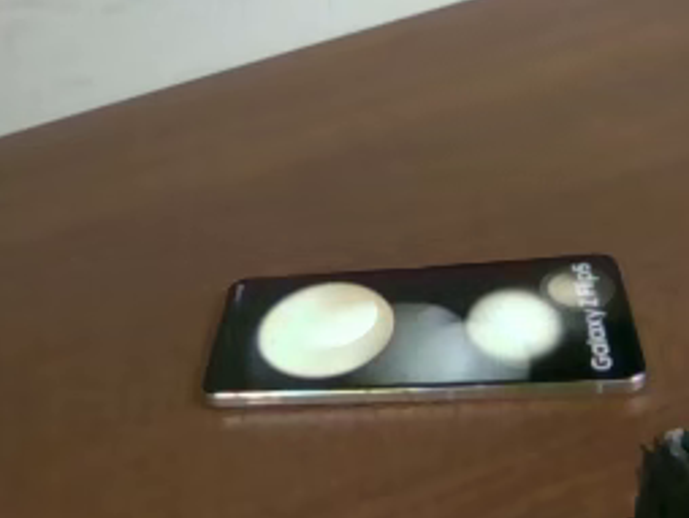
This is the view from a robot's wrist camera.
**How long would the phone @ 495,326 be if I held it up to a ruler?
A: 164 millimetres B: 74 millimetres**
A

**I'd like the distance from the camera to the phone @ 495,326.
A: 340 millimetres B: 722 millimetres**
A

